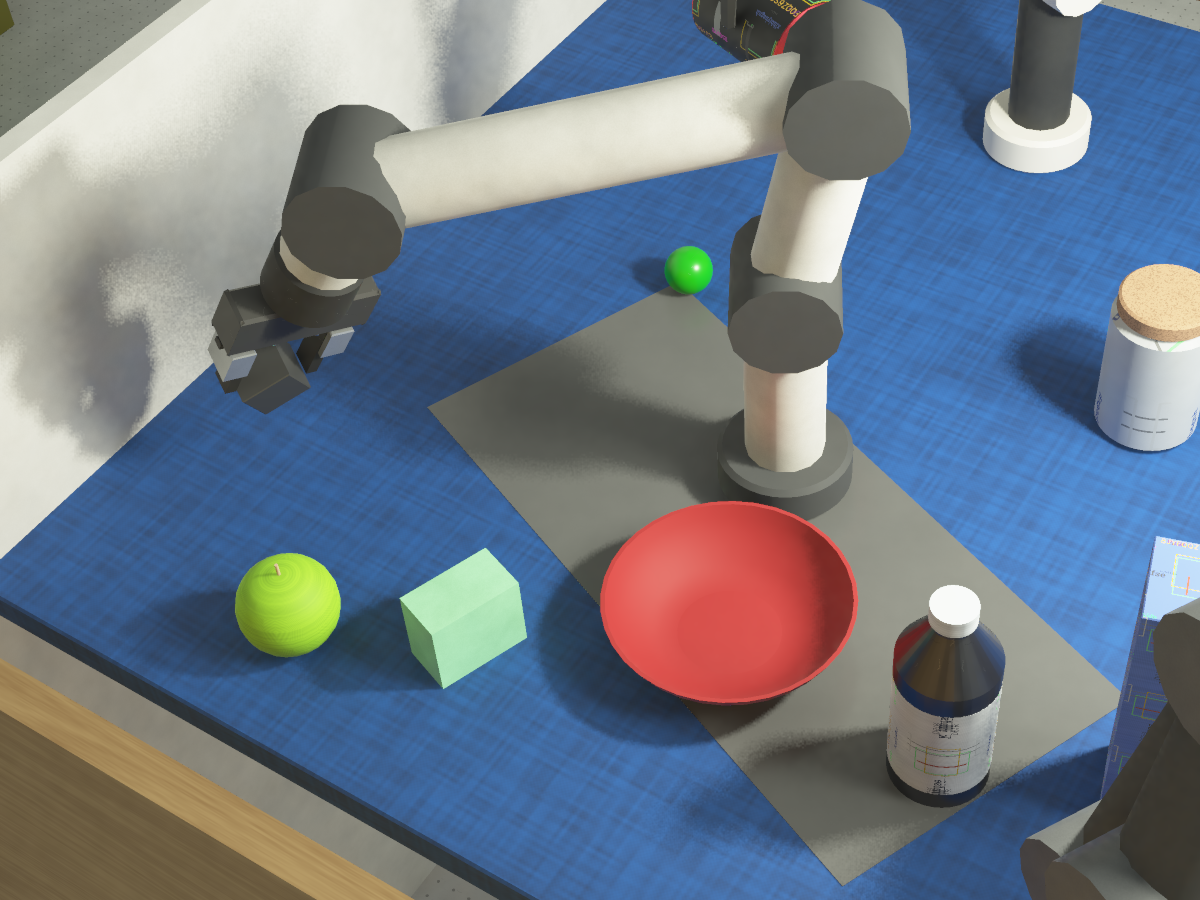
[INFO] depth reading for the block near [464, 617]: 1.3 metres
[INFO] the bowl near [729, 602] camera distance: 1.4 metres
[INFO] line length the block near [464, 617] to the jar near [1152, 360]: 0.5 metres
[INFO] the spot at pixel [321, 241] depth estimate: 1.2 metres
